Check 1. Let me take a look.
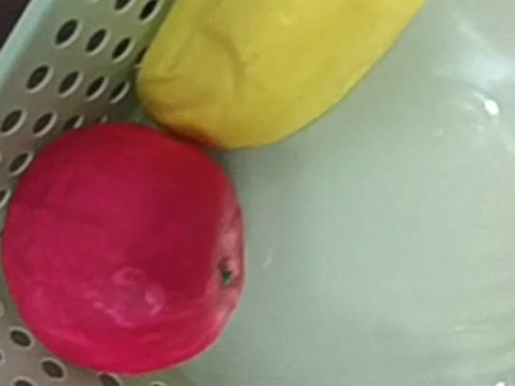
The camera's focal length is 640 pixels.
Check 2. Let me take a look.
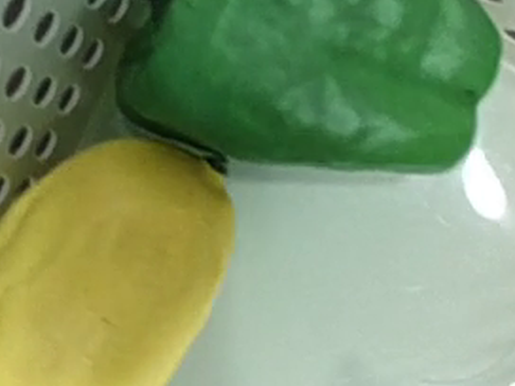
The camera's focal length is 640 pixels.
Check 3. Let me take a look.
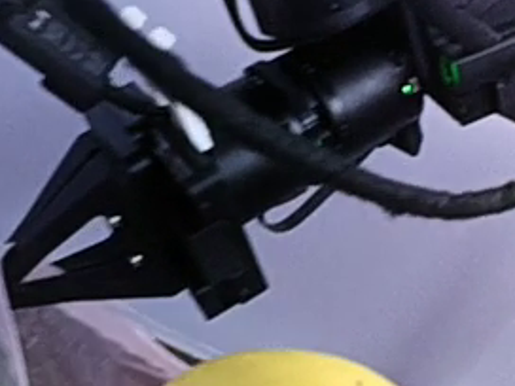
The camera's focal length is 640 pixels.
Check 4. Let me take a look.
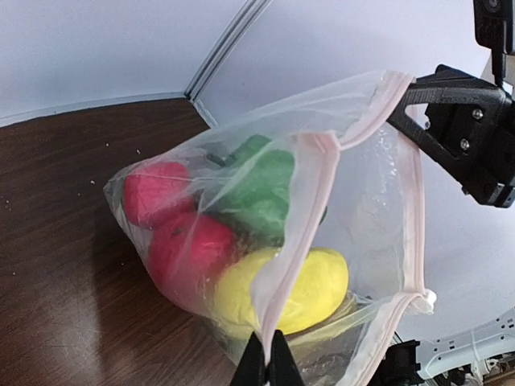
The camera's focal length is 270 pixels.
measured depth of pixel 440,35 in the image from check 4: 0.372 metres
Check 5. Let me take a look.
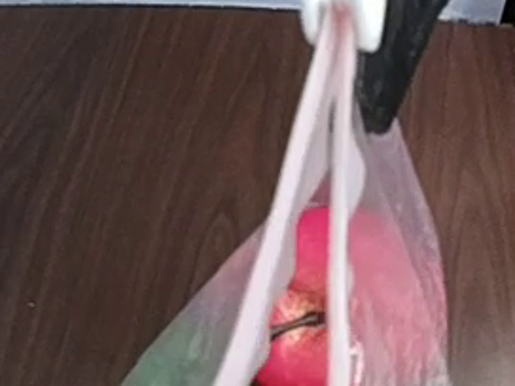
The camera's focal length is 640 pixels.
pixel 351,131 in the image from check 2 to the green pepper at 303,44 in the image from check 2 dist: 0.022 metres
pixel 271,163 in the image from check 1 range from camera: 0.217 metres
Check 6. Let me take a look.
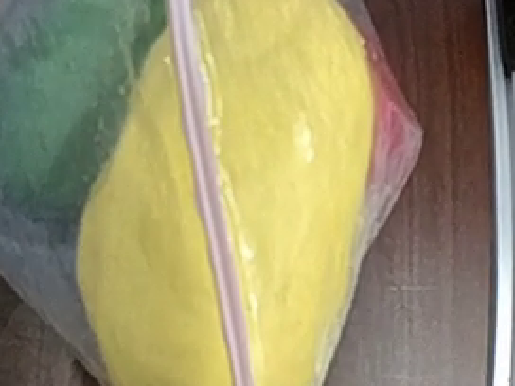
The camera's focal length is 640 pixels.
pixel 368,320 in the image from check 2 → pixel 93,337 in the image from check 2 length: 0.084 metres
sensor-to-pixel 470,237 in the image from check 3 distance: 0.667 metres
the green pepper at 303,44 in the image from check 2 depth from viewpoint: 0.125 metres
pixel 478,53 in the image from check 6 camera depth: 0.472 metres
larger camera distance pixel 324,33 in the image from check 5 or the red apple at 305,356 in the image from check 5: The red apple at 305,356 in the image from check 5
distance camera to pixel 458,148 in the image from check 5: 0.510 metres
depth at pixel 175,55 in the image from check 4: 0.515 metres
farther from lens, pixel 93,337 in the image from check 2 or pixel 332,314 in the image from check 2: Pixel 332,314 in the image from check 2
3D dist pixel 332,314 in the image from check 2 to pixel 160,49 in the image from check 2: 0.100 metres
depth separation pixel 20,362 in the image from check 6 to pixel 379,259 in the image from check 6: 0.054 metres
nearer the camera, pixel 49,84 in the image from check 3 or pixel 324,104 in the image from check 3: Pixel 49,84 in the image from check 3
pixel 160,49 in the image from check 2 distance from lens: 0.126 metres
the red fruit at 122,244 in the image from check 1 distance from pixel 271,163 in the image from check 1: 0.073 metres
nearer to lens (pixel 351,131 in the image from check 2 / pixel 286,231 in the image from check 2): Pixel 351,131 in the image from check 2
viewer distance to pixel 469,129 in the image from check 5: 0.523 metres
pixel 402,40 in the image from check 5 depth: 0.095 metres
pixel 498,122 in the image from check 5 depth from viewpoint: 0.526 metres
